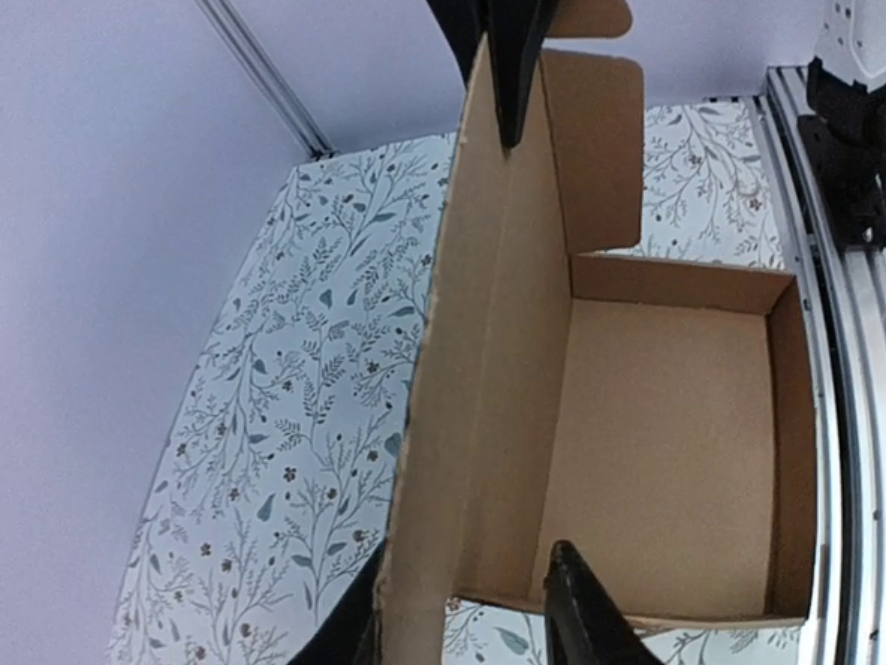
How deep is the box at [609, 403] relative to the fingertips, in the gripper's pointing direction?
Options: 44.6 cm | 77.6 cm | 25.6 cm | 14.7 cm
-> 25.6 cm
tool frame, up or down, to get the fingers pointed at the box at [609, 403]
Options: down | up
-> down
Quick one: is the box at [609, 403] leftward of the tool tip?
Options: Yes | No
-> No
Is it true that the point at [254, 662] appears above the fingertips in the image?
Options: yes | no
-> no
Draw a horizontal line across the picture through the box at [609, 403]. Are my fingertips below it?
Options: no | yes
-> yes
